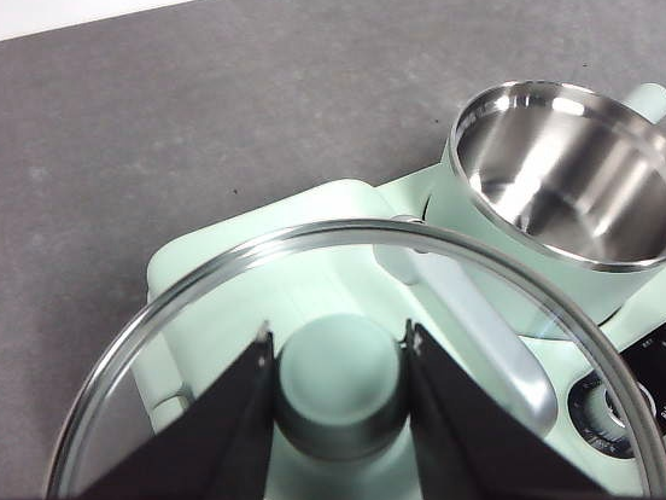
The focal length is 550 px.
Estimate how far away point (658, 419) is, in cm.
33.4
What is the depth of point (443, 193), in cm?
35.9
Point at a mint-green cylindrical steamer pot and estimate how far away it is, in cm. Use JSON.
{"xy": [564, 175], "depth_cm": 41.8}
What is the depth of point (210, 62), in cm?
58.5
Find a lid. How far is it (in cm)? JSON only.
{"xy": [333, 356], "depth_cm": 11.4}
